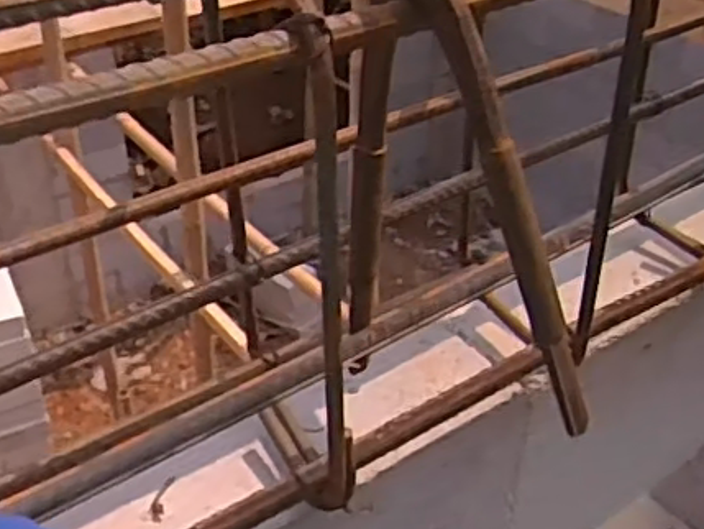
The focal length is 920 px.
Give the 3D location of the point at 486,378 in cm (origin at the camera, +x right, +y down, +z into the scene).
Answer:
(6.9, 5.9, 47.6)

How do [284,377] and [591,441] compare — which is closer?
[284,377]

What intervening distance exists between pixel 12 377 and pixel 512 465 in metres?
0.299

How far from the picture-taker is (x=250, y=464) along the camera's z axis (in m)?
0.479

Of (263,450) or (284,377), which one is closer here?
(284,377)

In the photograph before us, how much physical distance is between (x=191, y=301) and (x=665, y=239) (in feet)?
1.103

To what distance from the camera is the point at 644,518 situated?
928mm

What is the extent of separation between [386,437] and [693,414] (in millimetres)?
338

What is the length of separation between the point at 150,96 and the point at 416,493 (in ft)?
1.019

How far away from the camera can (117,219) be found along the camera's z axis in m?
0.388

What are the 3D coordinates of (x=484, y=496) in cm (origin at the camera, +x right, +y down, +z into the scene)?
(8.1, 14.1, 56.4)

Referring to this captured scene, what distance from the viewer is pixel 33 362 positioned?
1.324 ft

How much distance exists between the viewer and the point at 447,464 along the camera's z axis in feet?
1.677

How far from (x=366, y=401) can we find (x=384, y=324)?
129 mm

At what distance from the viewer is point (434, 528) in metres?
0.545

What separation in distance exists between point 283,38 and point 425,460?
0.905ft

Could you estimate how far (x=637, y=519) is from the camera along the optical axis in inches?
36.46

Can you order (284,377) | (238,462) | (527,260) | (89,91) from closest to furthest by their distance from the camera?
(89,91) < (527,260) < (284,377) < (238,462)

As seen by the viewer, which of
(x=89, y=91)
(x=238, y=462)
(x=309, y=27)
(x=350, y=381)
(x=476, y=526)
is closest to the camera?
(x=89, y=91)

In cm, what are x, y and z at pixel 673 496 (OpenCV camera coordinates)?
(32.0, 23.0, 92.2)

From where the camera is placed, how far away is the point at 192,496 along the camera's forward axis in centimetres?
45.6

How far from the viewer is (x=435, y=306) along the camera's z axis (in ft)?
1.319

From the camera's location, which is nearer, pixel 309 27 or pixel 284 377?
pixel 309 27
